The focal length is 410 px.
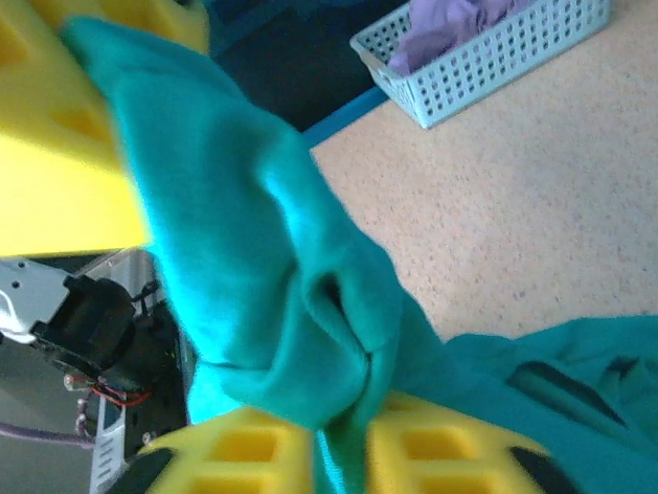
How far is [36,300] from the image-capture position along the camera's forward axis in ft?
1.16

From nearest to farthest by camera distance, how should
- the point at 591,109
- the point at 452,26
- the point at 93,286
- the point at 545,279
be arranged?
the point at 545,279
the point at 93,286
the point at 591,109
the point at 452,26

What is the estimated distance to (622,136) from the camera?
40.6cm

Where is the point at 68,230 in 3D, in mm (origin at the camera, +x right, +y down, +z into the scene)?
(-40, -2, 62)

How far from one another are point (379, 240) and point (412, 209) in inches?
2.07

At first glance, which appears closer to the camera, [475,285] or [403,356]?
[403,356]

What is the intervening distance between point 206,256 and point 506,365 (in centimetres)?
26.0

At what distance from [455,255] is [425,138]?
202 millimetres

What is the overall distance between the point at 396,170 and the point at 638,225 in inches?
10.40

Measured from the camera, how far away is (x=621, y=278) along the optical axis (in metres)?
0.32

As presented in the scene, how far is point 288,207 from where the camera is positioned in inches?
2.59

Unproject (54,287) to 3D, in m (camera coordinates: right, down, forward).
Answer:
(-0.245, 0.036, 0.365)

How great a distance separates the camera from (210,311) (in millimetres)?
64

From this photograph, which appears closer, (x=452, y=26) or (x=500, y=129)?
(x=500, y=129)

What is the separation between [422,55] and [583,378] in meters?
0.47

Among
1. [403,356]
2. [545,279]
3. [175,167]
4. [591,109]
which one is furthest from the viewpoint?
[591,109]

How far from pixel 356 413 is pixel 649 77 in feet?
1.78

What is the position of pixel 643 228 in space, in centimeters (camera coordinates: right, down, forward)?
(26.5, -1.5, 33.9)

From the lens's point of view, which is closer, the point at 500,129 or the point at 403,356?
the point at 403,356

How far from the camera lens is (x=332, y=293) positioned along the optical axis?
0.07 m

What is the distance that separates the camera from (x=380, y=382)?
73 mm

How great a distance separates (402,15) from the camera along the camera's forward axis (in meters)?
0.63

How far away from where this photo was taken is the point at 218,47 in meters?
0.59
